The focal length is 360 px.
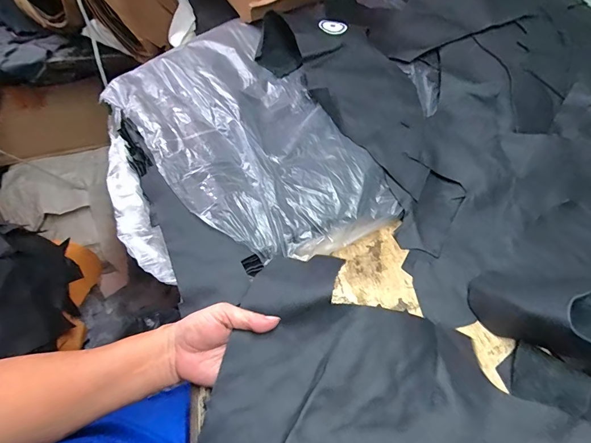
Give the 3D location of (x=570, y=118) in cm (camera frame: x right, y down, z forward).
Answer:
(35.4, -13.3, 45.9)

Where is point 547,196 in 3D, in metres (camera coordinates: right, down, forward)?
(0.318, -0.032, 0.450)

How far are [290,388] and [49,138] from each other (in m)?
1.096

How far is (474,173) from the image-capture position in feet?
1.519

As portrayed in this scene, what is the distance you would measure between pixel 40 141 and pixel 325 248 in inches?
40.92

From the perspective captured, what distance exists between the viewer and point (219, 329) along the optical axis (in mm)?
332

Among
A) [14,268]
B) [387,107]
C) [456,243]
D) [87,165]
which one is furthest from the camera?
[87,165]

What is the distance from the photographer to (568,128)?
1.508 ft

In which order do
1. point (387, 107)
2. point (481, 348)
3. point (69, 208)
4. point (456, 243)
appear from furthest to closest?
point (69, 208) > point (387, 107) > point (456, 243) > point (481, 348)

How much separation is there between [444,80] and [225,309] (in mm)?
421

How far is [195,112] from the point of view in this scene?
49.1 cm

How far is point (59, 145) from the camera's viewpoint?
1079 mm

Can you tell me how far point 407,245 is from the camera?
442 mm

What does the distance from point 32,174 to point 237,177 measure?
2.850ft

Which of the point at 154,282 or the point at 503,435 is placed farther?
the point at 154,282

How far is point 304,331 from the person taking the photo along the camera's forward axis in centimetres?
34.5

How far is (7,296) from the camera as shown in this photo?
625 mm

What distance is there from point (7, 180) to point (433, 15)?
3.977ft

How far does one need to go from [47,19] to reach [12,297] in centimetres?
55.6

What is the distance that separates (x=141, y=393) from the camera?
0.330 metres

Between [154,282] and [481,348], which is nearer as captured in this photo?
[481,348]

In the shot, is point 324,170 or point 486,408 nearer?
point 486,408

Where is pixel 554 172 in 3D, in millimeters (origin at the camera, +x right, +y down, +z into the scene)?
(331, -63, 455)
